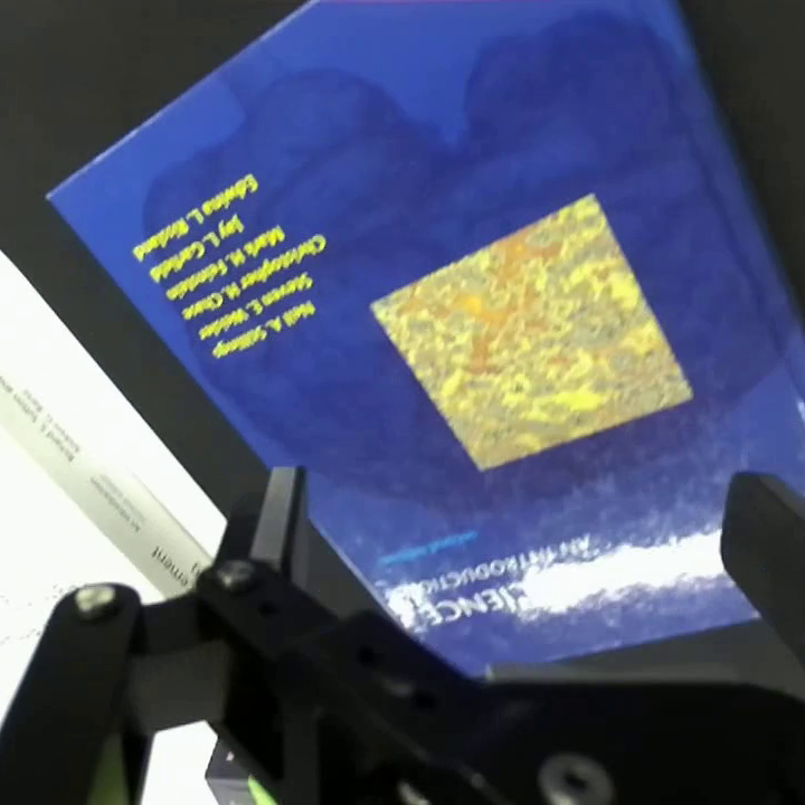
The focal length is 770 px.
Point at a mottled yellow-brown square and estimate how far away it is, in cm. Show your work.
Pixel: (524, 331)
Edges: (432, 400), (641, 295)
Apparent span = sqrt((641 - 432)^2 + (400 - 295)^2) = 234 px
Actual span ≈ 7.3 cm
Distance from the camera = focal length * actual span / apparent span = 770 * 7.3 / 234 = 24.0 cm
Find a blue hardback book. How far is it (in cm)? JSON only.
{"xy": [420, 227], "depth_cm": 22.3}
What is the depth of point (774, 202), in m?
0.232
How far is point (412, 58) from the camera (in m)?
0.197
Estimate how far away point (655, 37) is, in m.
0.184
